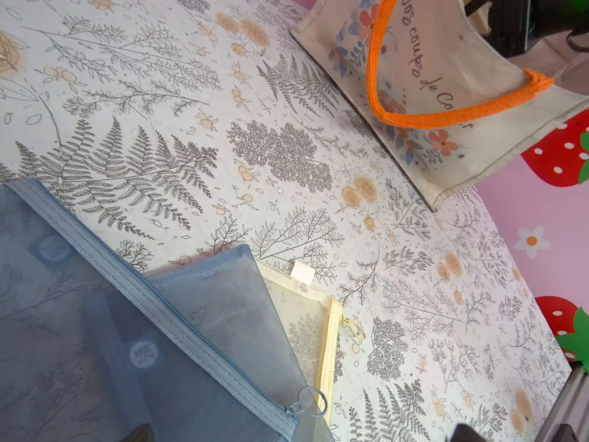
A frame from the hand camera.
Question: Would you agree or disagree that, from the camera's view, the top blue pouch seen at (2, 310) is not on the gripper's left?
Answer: Disagree.

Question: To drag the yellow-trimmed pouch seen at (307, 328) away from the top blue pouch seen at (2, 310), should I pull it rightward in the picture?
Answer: Yes.

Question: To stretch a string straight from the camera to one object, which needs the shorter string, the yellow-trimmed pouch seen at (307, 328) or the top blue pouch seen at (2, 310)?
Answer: The top blue pouch.

